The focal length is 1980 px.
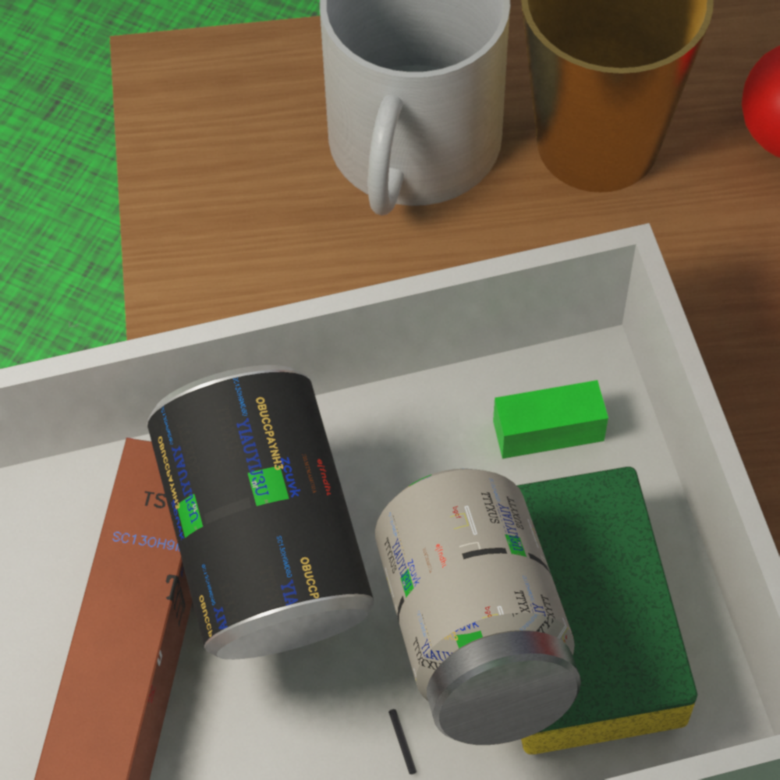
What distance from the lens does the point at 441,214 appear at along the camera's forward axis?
1.018m

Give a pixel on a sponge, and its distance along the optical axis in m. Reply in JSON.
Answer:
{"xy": [611, 611], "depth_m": 0.864}

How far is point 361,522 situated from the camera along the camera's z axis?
929mm

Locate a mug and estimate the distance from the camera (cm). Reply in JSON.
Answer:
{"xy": [418, 108], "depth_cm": 95.0}

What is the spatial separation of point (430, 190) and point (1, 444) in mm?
253

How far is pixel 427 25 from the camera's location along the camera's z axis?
1031 mm

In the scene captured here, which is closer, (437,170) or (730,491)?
(730,491)

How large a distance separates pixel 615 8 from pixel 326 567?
1.159 ft

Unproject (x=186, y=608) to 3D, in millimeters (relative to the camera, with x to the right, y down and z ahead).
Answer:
(-92, 99, 898)

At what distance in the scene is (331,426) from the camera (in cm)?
95.4

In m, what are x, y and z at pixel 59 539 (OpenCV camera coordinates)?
(-0.155, 0.070, 0.927)

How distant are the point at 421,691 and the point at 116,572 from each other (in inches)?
5.97

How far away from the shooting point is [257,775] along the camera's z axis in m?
0.869

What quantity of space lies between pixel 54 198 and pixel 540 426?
0.944 feet

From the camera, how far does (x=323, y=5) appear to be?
0.951 meters

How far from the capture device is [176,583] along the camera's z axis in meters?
0.865

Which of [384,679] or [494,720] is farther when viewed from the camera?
[384,679]

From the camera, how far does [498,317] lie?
943 millimetres
